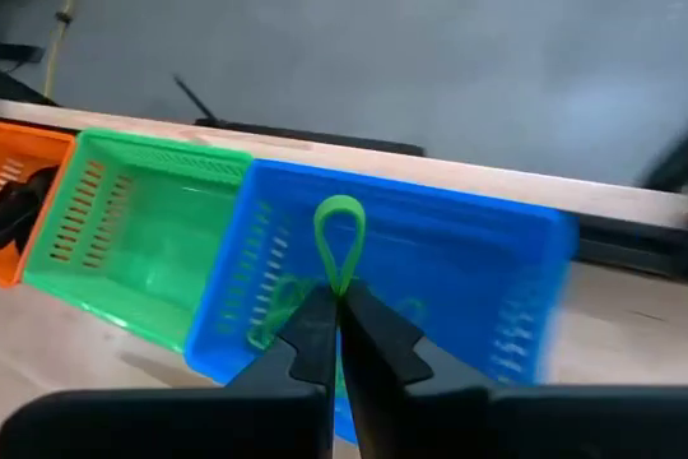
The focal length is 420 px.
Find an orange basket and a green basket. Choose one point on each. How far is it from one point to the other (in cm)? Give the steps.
Orange basket: pixel (4, 151), depth: about 37.7 cm
Green basket: pixel (139, 216), depth: about 32.5 cm
Offset in the image plane: about 15.8 cm
Depth offset = 37.7 - 32.5 = 5.2 cm
Distance = sqrt(offset in the image plane^2 + depth offset^2) = sqrt(15.8^2 + 5.2^2) = 16.6 cm
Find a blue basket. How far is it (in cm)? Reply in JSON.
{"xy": [463, 265], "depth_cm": 22.5}
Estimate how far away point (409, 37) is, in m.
1.28
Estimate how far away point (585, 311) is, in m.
0.20
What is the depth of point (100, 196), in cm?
30.9
